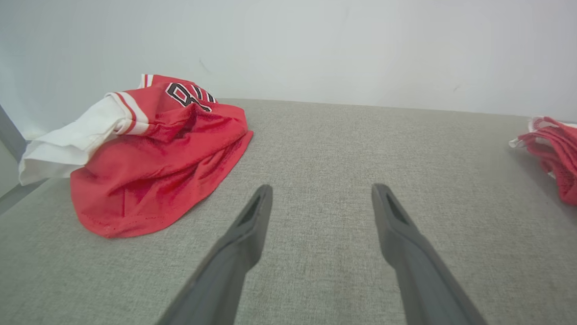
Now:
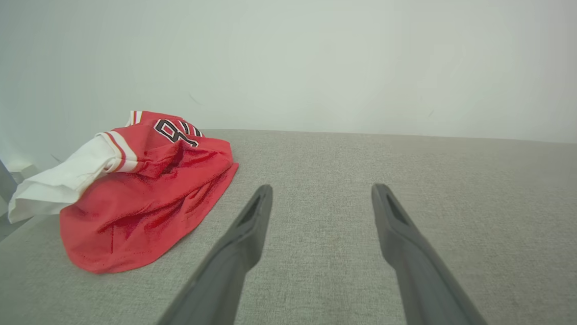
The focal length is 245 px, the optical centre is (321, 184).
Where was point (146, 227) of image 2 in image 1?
[158, 192]
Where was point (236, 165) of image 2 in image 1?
[251, 133]
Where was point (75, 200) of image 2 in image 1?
[85, 162]
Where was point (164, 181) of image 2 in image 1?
[177, 146]
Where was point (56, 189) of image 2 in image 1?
[65, 150]
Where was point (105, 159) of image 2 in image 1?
[115, 119]
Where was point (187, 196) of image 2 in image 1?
[201, 162]
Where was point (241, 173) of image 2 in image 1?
[256, 141]
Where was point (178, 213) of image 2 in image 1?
[191, 179]
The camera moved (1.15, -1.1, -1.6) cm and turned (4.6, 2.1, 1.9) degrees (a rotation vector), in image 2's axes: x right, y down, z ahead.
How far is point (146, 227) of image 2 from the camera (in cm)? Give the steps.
In image 1: (158, 192)
Lens distortion: too large to triangulate
Depth by eye ~ 21.9 cm
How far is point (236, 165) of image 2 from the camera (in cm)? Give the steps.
In image 1: (251, 133)
Lens distortion: small
With the camera's turn undone = (251, 133) rotated by (-4.6, -2.1, -1.9) degrees = (241, 155)
Parallax in y = 155 - 165 = -10 px
Pixels from centre = 155 - 184 = -29 px
Depth = (focal length * move down - pixels from centre * move ahead) / parallax = (245 * (-1.1) - (-29) * (-1.6)) / (-10) = (-269.5 - 46.4) / (-10) = -315.9 / (-10) = 31.6 cm
